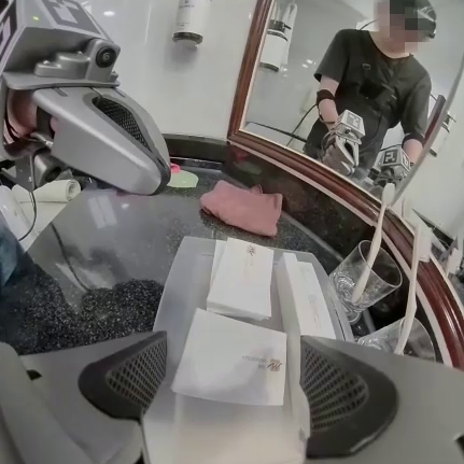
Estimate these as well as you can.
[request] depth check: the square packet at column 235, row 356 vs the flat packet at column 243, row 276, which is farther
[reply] Looks like the flat packet.
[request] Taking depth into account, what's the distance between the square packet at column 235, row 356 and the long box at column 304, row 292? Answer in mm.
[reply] roughly 90mm
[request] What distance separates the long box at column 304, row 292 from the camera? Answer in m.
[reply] About 0.154m.
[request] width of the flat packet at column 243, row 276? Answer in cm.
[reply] Maybe 5.5cm.
